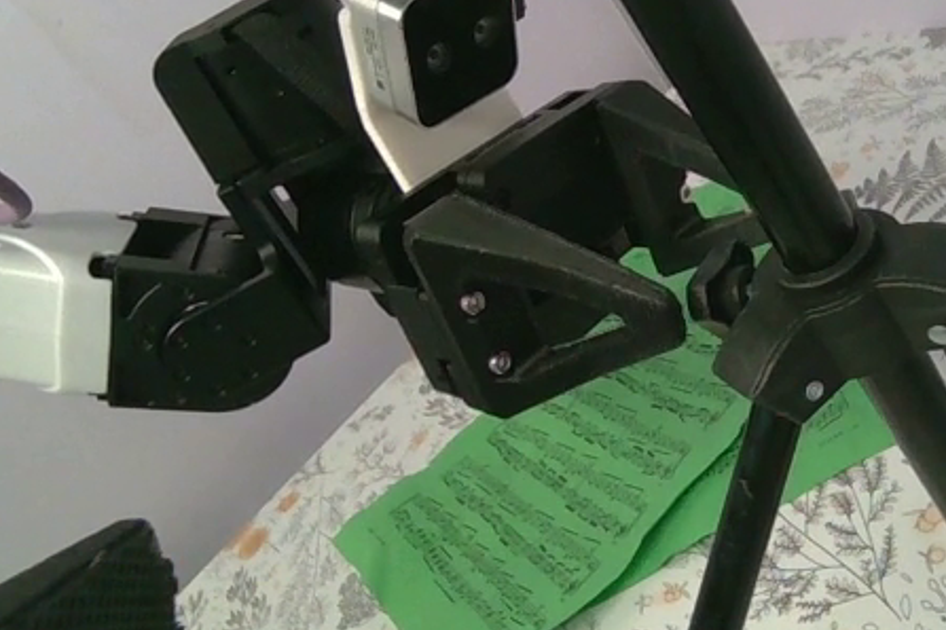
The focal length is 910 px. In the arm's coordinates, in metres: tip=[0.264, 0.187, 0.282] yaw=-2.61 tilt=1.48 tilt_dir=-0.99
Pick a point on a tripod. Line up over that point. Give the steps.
Tripod: pixel (872, 294)
Spot straight below the gripper: below the picture
Offset right in the picture: about 0.029 m
Offset up in the picture: about 0.102 m
Picture right, in the arm's axes = (cos(yaw), sin(yaw)) = (cos(-2.61), sin(-2.61)) = (-0.862, -0.507)
Picture up, in the arm's axes = (-sin(yaw), cos(yaw)) = (0.507, -0.862)
Move = offset right * picture right + offset up * picture up = 0.029 * (-0.862, -0.507) + 0.102 * (0.507, -0.862) = (0.027, -0.103) m
Goal = tip + move = (0.264, 0.187) + (0.027, -0.103) = (0.291, 0.084) m
Distance to move = sqrt(0.027^2 + (-0.103)^2) = 0.106 m
Lined up to begin with (within 0.02 m)? 0.106 >= 0.02, so no
